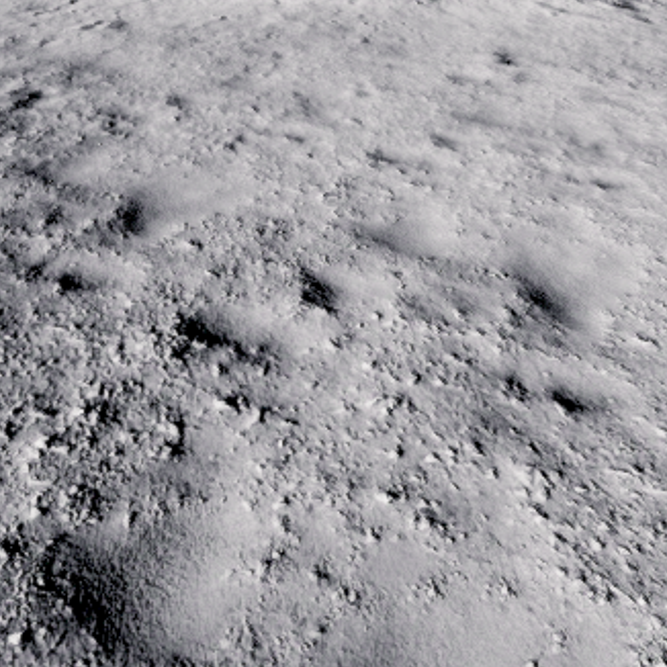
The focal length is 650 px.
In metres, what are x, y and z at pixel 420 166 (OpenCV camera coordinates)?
(1.12, -2.09, 8.05)

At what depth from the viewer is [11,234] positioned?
6.55m

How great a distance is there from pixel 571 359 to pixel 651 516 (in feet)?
4.96

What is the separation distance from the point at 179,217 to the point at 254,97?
4.35 m

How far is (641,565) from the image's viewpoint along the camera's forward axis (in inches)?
131

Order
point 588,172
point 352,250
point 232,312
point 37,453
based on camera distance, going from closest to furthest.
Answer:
1. point 37,453
2. point 232,312
3. point 352,250
4. point 588,172

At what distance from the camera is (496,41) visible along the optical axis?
13.8 meters

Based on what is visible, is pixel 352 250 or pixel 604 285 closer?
pixel 604 285

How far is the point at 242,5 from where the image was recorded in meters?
16.3

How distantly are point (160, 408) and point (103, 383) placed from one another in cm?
50

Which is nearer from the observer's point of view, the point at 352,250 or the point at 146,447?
the point at 146,447

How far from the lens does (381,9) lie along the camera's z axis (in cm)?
1631

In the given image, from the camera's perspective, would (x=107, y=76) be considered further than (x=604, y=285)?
Yes

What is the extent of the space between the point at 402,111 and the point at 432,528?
25.3ft

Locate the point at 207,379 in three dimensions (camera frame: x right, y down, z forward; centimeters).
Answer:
(-83, 31, 471)

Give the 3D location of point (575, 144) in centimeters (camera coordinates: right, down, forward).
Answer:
(339, -264, 866)

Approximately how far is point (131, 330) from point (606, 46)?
41.9ft

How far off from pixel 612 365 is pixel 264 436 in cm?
263

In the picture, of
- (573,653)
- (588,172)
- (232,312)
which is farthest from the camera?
(588,172)

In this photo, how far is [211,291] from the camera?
5.68m

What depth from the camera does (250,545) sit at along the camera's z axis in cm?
356

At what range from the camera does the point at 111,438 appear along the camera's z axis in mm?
4255

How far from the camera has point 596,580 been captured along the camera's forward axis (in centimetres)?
328
